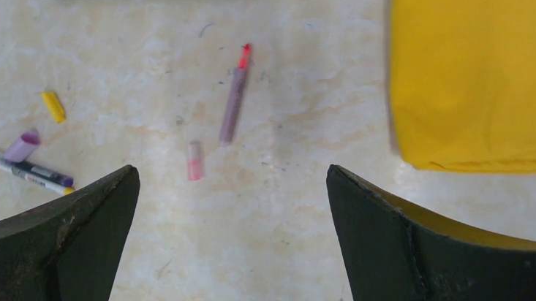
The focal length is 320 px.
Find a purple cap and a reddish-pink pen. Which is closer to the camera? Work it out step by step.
Purple cap: at (26, 144), depth ~ 38.6 cm
Reddish-pink pen: at (235, 98), depth ~ 31.9 cm
Comparison: 31.9 < 38.6
Closer: reddish-pink pen
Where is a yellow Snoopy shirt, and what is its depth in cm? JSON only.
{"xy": [472, 12], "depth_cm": 24.2}
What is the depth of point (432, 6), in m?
0.250
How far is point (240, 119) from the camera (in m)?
0.326
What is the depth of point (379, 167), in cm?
29.2
